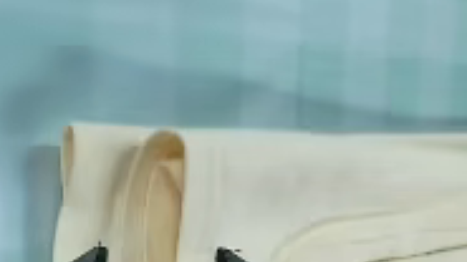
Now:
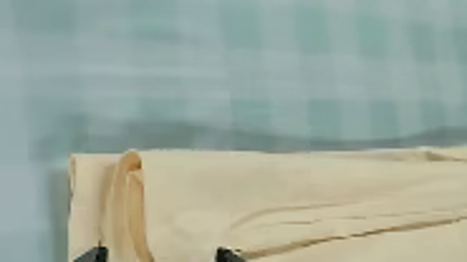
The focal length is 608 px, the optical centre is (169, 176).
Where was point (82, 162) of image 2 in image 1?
[83, 137]
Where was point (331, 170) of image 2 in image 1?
[417, 164]
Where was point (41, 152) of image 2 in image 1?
[18, 115]
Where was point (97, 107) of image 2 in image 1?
[111, 45]
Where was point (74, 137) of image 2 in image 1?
[72, 93]
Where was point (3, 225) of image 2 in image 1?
out of view
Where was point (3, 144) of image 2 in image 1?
out of view
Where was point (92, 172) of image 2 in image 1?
[98, 156]
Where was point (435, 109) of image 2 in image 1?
out of view
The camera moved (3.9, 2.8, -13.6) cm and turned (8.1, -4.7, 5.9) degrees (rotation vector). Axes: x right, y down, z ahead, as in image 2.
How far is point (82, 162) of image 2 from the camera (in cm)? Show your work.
Match in image 1: (83, 137)
Lens distortion: small
Without the rotation = (83, 137) rotated by (-8.1, 4.7, -5.9) degrees = (134, 229)
Parallax in y = 229 − 162 = 67 px
Pixels from centre = 229 − 176 = 53 px
Depth = (focal length × move down − pixels from centre × move ahead) ÷ parallax = (608 × 2.8 − 53 × (-13.6)) ÷ 67 = (1702.4 − (-720.8)) ÷ 67 = 2423.2 ÷ 67 = 36.2 cm
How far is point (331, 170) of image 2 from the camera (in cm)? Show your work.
Match in image 1: (417, 164)
Lens distortion: small
Without the rotation = (417, 164) rotated by (-8.1, 4.7, -5.9) degrees = (480, 222)
Parallax in x = 480 − 331 = 149 px
Pixels from centre = 480 − 169 = 311 px
Depth = (focal length × move right − pixels from centre × move ahead) ÷ parallax = (608 × 3.9 − 311 × (-13.6)) ÷ 149 = (2371.2 − (-4229.6)) ÷ 149 = 6600.8 ÷ 149 = 44.3 cm
